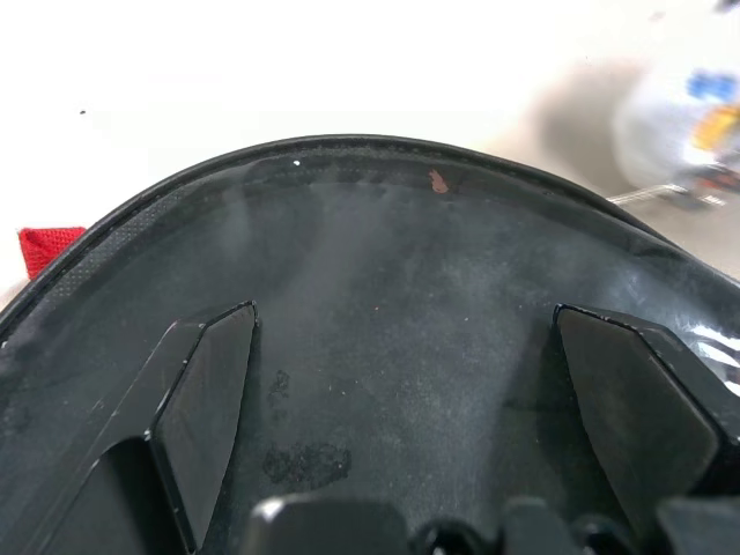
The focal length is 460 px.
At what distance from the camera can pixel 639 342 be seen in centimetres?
7.4

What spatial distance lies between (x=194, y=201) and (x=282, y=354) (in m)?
0.05

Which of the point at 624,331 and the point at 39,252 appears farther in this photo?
the point at 39,252

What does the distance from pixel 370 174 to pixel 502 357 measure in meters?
0.06

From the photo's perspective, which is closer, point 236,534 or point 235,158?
point 236,534

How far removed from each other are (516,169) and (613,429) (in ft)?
0.25

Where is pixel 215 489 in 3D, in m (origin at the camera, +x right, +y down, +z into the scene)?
(-0.026, 0.036, 0.076)

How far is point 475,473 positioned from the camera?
0.09 metres

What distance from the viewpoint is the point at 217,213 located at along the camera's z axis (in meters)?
0.12

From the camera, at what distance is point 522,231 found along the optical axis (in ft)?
0.40

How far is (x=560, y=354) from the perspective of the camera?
102mm

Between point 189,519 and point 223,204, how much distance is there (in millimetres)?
81

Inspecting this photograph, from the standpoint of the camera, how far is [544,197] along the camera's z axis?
125mm

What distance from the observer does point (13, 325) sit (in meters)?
0.10

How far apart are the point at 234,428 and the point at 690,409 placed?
3.00 inches

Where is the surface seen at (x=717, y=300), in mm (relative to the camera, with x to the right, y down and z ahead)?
(81, 5, 105)

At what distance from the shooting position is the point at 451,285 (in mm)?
112

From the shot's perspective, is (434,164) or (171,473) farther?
(434,164)

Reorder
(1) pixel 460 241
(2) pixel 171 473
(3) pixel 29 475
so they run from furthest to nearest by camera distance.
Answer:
1. (1) pixel 460 241
2. (3) pixel 29 475
3. (2) pixel 171 473

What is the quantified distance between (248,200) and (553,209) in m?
0.08

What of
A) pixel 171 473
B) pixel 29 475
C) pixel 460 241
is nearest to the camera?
pixel 171 473

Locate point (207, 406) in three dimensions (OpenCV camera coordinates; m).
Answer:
(-0.027, 0.021, 0.075)

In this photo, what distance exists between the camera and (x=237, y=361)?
92 millimetres
